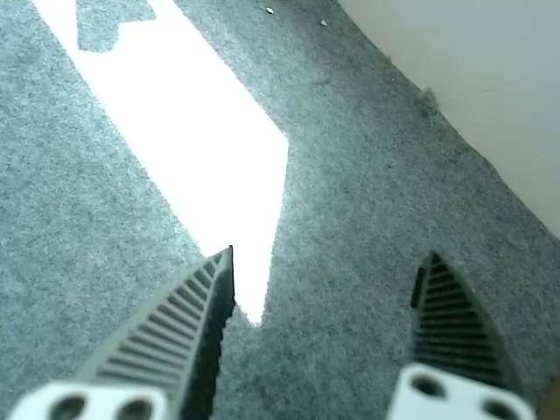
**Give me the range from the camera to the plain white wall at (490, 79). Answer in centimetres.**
Around 42.5 cm.

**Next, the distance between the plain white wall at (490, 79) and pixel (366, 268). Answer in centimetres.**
Around 26.2 cm.

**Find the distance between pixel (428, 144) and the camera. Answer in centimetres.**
Around 45.2 cm.

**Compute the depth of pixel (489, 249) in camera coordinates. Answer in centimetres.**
Around 39.6 cm.

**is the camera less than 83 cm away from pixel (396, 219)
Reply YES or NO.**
YES.

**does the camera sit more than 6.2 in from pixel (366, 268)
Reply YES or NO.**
YES.

